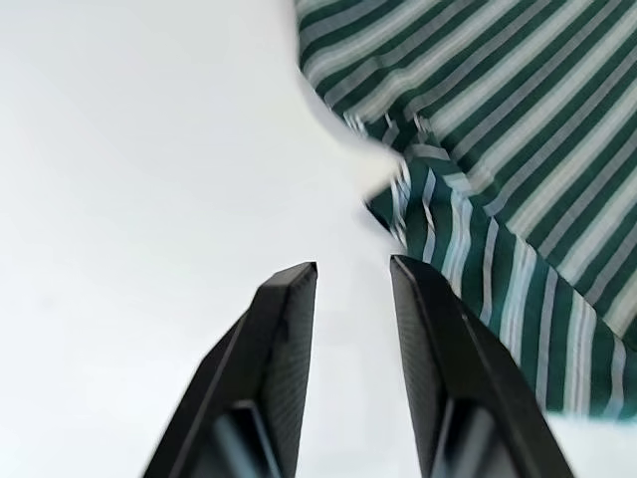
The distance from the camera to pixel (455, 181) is 7.4 in.
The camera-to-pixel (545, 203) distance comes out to 7.7 in.
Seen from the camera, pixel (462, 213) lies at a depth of 7.3 in.
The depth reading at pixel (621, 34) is 8.8 in.
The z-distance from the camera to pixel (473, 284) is 7.0 in.
